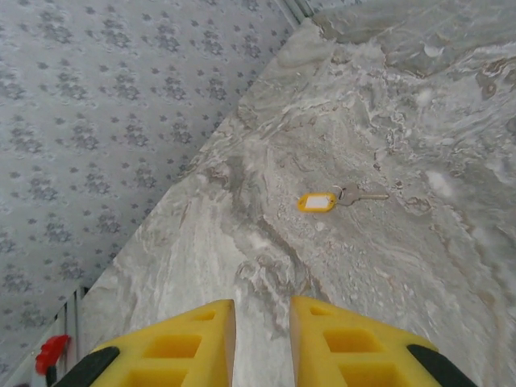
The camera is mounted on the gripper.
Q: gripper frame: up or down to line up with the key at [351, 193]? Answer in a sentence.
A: For pointing at the key at [351, 193], the required vertical shift in the gripper frame is down.
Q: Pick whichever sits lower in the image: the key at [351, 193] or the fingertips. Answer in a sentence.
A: In the image, the fingertips appear lower than the key at [351, 193].
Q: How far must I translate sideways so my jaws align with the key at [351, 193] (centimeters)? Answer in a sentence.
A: To be in line with the key at [351, 193], the fingertips should slide 9.2 centimetres right.
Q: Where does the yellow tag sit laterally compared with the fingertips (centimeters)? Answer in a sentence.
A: The horizontal offset in the image from the tool tip to the yellow tag is 6.6 centimetres right.
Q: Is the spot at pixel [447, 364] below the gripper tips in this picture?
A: Yes.
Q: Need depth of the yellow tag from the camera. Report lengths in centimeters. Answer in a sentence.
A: Looking through the camera, the yellow tag is about 33.3 centimetres away.
